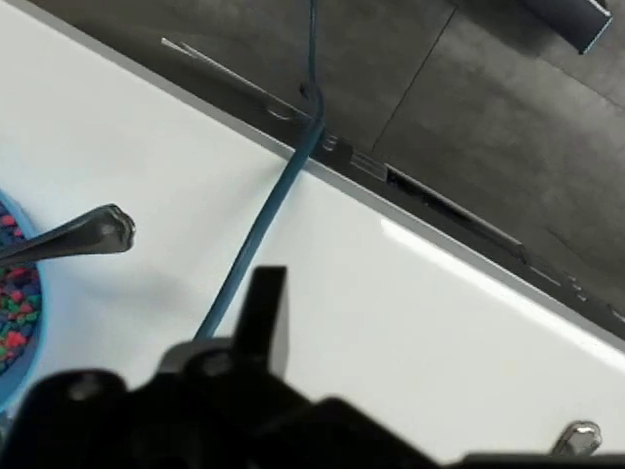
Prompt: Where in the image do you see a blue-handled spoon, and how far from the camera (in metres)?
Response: I can't tell, because I don't see any blue-handled spoon.

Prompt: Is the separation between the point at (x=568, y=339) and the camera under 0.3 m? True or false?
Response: false

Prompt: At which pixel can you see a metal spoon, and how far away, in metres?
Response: (x=86, y=236), 0.36 m

